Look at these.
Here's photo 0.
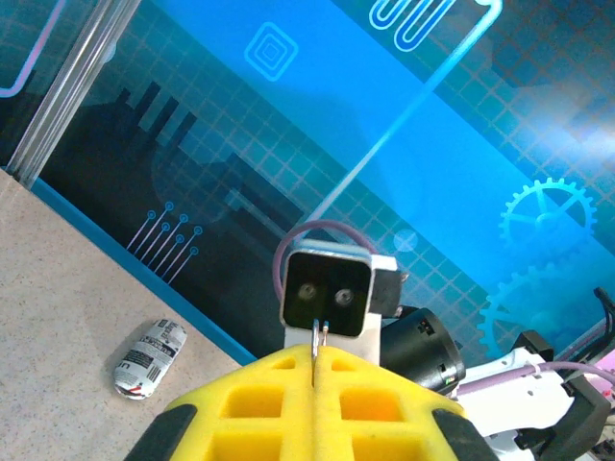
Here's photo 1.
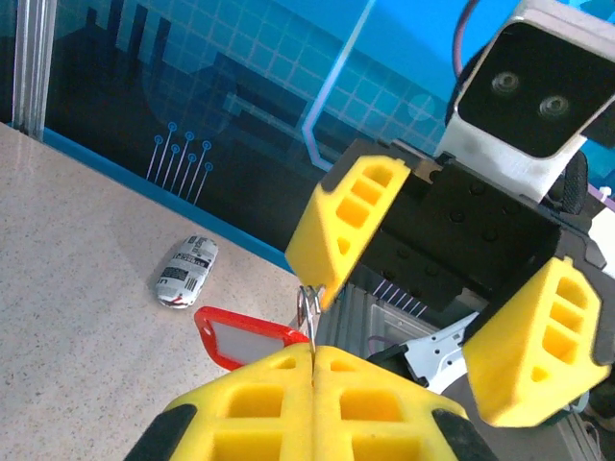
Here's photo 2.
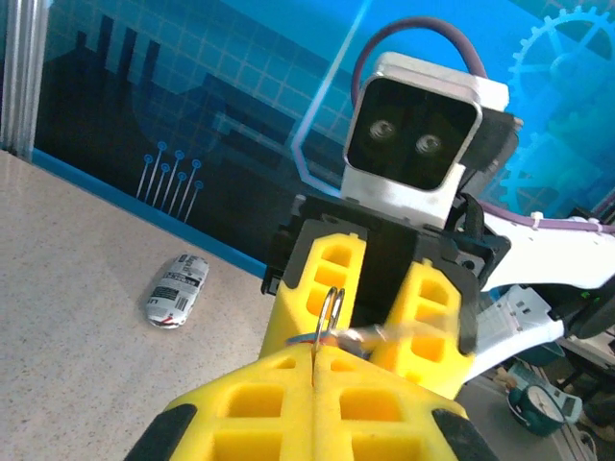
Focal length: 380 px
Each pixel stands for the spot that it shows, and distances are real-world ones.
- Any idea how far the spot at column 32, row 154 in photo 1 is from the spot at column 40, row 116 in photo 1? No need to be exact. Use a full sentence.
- The straight-line distance between the spot at column 32, row 154 in photo 1 and the spot at column 40, row 116 in photo 1 is 12 centimetres.
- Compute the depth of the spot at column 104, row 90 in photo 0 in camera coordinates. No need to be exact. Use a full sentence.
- In camera coordinates, the spot at column 104, row 90 in photo 0 has a depth of 69 centimetres.
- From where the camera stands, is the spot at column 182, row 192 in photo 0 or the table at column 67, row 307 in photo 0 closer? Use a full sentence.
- Of the spot at column 182, row 192 in photo 0 and the table at column 67, row 307 in photo 0, the lower depth value goes to the table at column 67, row 307 in photo 0.
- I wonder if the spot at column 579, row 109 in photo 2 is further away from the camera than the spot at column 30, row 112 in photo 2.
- Nope.
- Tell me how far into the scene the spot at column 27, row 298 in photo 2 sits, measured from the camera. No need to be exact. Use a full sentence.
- Looking through the camera, the spot at column 27, row 298 in photo 2 is about 49 centimetres away.
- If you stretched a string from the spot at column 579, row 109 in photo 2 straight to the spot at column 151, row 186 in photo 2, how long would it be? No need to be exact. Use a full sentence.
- Taking depth into account, the spot at column 579, row 109 in photo 2 and the spot at column 151, row 186 in photo 2 are 77 centimetres apart.
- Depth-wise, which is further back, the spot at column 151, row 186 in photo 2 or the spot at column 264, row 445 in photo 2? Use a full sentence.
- Looking at the spot at column 151, row 186 in photo 2 and the spot at column 264, row 445 in photo 2, the one further back is the spot at column 151, row 186 in photo 2.
